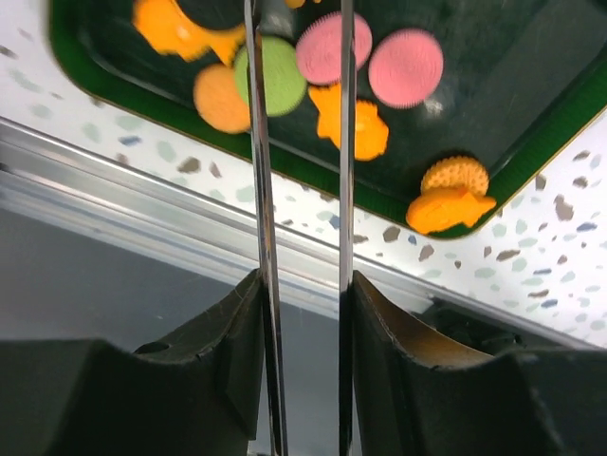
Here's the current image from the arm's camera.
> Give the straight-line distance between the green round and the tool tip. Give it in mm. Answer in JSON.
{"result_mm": 136}
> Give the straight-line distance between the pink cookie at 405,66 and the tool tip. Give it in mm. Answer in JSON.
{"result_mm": 151}
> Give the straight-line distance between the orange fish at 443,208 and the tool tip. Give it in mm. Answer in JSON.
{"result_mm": 153}
